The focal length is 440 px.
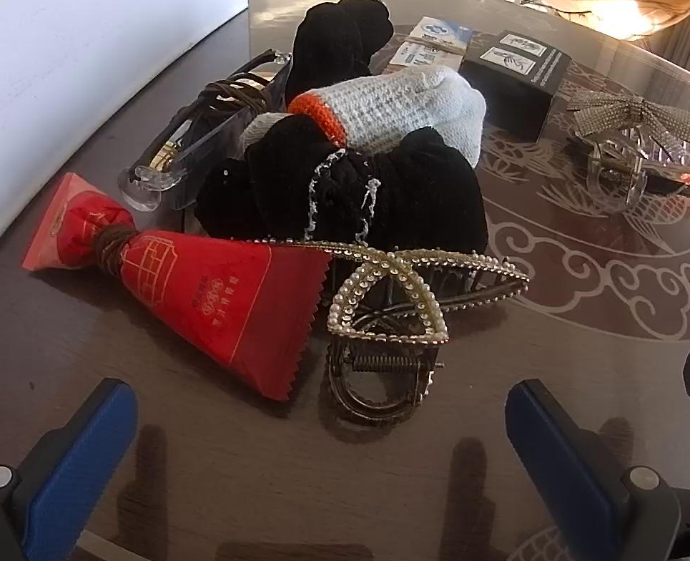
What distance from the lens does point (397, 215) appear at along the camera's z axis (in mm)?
133

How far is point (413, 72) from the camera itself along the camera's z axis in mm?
159

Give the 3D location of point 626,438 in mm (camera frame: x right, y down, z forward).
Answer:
(97, 55, 121)

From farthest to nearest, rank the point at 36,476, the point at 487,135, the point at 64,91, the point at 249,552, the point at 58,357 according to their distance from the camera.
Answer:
the point at 487,135 > the point at 64,91 > the point at 58,357 > the point at 249,552 > the point at 36,476

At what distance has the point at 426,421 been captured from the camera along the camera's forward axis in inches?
4.85

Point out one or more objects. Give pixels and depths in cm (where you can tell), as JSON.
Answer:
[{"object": "red packet", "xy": [216, 294], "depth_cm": 12.2}, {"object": "clear tray", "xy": [201, 147]}, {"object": "table", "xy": [330, 519], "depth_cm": 10.3}, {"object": "white glove", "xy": [402, 104], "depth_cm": 15.0}, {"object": "black scrunchie", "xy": [402, 197], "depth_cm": 13.3}]

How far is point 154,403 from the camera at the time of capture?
0.384ft

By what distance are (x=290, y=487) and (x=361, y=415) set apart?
0.029 m

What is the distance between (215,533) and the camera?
9.7cm

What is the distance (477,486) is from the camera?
0.366 feet

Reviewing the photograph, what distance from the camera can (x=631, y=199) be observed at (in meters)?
0.184

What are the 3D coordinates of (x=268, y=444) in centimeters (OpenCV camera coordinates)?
(-2.1, 4.6, 11.4)

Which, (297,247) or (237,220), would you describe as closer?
(297,247)

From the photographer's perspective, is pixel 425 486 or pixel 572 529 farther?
pixel 425 486

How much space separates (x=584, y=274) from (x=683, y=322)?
58 millimetres

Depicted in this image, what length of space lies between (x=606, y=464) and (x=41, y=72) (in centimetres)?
23.1

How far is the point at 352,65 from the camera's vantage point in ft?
0.637

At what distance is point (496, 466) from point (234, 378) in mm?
82
